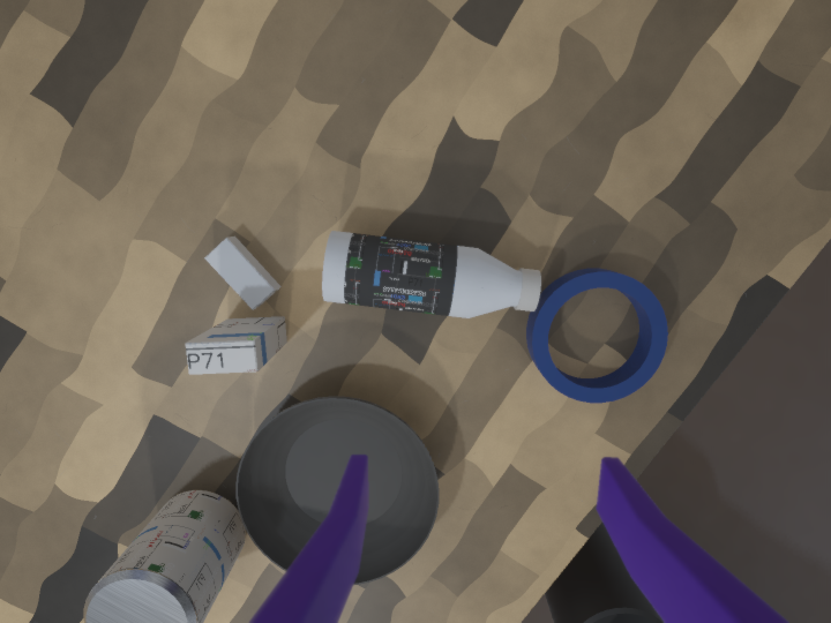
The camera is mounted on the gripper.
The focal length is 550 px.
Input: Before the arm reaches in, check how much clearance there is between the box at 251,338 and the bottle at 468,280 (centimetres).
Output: 4 cm.
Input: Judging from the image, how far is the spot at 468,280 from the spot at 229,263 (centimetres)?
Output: 17 cm.
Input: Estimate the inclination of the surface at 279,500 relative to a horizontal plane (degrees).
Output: 34 degrees.
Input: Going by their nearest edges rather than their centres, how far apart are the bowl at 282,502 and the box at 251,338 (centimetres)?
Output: 4 cm.
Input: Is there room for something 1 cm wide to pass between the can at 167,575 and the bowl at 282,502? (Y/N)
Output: Y.
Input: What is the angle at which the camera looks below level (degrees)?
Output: 79 degrees.
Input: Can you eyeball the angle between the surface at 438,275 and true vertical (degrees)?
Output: 77 degrees.
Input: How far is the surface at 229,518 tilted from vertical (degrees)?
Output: 0 degrees.
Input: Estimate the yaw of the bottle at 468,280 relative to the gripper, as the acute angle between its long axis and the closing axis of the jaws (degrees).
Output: 6 degrees.
